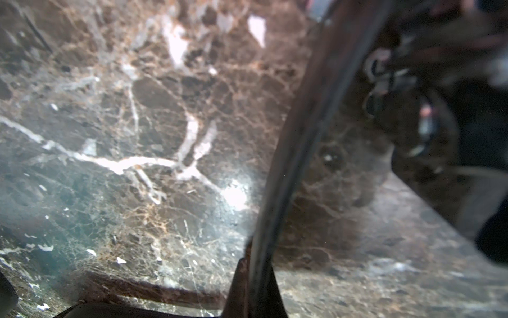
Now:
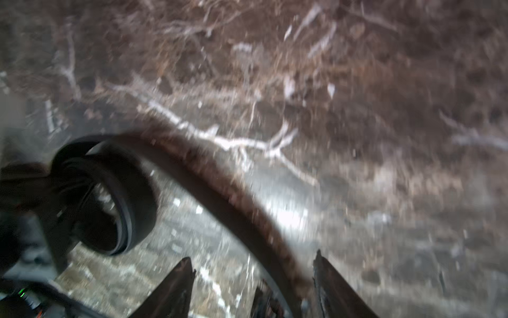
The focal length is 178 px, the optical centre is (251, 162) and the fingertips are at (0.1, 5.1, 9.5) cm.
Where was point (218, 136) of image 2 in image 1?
[101, 157]
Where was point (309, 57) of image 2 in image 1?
out of view
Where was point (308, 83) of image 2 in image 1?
[209, 24]
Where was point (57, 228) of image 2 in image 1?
out of view
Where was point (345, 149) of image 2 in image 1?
[309, 151]
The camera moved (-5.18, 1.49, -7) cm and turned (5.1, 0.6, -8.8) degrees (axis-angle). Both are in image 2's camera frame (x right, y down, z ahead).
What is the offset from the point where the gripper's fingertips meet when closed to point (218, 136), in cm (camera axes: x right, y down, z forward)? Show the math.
Match in image 1: (101, 157)
Lens distortion: small
With the camera's turn undone = (101, 157) rotated by (-5.1, -0.6, 8.8) degrees = (100, 150)
Parallax in x = 100 - 218 = -118 px
Pixels from centre = 100 - 251 = -151 px
Depth = (focal length * move right - pixels from centre * move ahead) / parallax = (178 * (-5.18) - (-151) * (-7)) / (-118) = (-922.04 - 1057) / (-118) = -1979.04 / (-118) = 16.8 cm
Right of the camera ≈ -3.1 cm
Down from the camera ≈ -2.3 cm
Offset = (right, down, depth) - fingertips = (-3.1, -2.3, 16.8) - (0.1, 5.1, 9.5) = (-3.2, -7.4, 7.3) cm
Would the fingertips close on that exact spot? no
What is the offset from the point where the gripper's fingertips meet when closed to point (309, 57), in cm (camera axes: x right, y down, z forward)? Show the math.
Match in image 1: out of view, so can't triangulate
Depth ≈ 13.1 cm
Right of the camera ≈ 4.3 cm
Down from the camera ≈ -7.2 cm
Offset = (right, down, depth) - fingertips = (4.3, -7.2, 13.1) - (0.1, 5.1, 9.5) = (4.2, -12.3, 3.6) cm
Would the fingertips close on that exact spot? no
